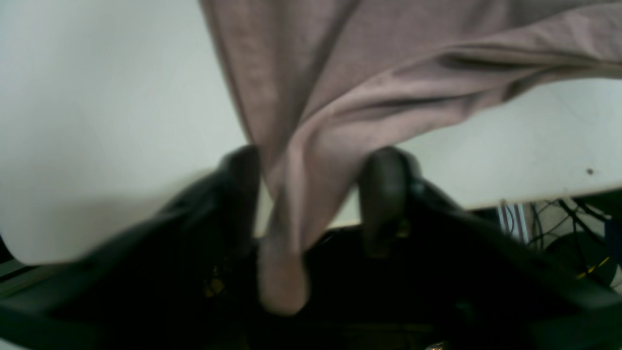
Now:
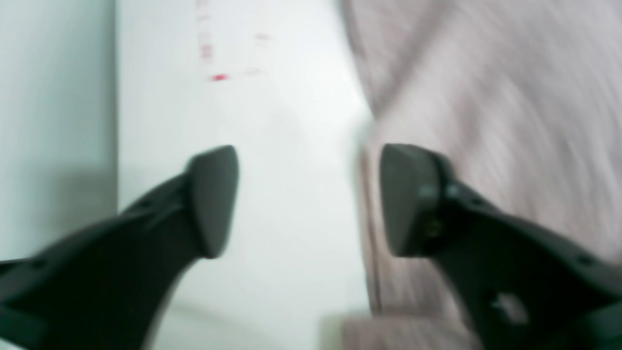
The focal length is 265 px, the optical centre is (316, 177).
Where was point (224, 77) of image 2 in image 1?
out of view
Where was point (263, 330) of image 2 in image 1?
[96, 119]
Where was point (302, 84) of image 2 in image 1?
out of view
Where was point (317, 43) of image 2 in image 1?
out of view
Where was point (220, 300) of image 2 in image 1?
[37, 100]
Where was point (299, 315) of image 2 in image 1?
[129, 78]
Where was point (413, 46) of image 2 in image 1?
out of view
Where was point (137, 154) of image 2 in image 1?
out of view
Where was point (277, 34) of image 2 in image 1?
out of view
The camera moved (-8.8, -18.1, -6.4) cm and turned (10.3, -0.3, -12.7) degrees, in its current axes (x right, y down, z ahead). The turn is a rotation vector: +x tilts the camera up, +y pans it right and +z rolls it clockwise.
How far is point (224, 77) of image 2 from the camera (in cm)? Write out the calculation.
Same point in image 1: out of view, so can't triangulate
Depth by eye ≈ 30.3 cm
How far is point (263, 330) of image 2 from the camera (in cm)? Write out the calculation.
Same point in image 1: (96, 119)
Lens distortion: small
Corrected for the turn = (96, 119) rotated by (-10.3, 0.3, 12.7) degrees = (119, 123)
Shift in y = 123 − 330 = -207 px
Pixels from centre = 123 − 177 = -54 px
Depth = (focal length × move down − pixels from centre × move ahead) ÷ shift = (265 × (-18.1) − (-54) × (-6.4)) ÷ (-207) = (-4796.5 − 345.6) ÷ (-207) = -5142.1 ÷ (-207) = 24.8 cm
